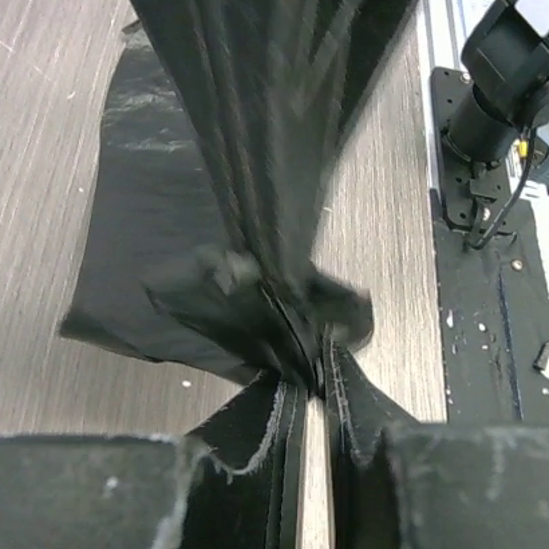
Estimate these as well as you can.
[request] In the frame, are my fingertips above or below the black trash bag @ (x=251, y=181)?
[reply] Below.
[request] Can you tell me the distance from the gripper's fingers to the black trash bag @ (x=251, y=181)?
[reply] 63 millimeters.
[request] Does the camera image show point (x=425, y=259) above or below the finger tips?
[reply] Above.
